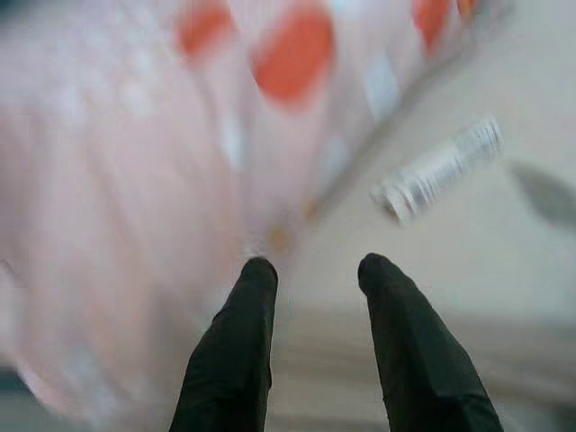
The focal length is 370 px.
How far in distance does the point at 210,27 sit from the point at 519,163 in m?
0.25

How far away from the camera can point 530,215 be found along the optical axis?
258 millimetres

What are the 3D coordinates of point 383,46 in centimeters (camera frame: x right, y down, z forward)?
(5.8, -10.5, 22.7)

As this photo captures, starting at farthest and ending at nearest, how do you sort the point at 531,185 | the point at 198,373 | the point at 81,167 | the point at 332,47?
the point at 531,185, the point at 332,47, the point at 81,167, the point at 198,373

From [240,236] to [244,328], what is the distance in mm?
118

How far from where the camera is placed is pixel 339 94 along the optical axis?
0.21m

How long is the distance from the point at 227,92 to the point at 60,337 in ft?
0.45

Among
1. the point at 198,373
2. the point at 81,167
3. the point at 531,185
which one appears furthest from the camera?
the point at 531,185

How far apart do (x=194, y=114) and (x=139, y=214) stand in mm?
54

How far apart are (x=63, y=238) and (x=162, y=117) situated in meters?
0.07

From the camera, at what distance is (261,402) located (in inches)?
2.72

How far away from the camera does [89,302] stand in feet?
0.54

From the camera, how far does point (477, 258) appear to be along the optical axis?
0.803 ft

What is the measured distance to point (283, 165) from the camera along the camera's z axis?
7.58 inches

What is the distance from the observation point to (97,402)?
0.18 m

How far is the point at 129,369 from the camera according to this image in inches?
7.02

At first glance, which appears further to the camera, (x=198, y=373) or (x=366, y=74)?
(x=366, y=74)

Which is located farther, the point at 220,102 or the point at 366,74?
the point at 366,74

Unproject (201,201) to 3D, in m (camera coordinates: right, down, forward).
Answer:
(-0.042, -0.006, 0.174)

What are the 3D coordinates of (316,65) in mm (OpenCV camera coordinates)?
(14, -82, 200)

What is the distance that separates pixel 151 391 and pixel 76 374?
40 mm

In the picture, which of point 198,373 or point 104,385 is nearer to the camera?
point 198,373

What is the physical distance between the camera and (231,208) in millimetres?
181
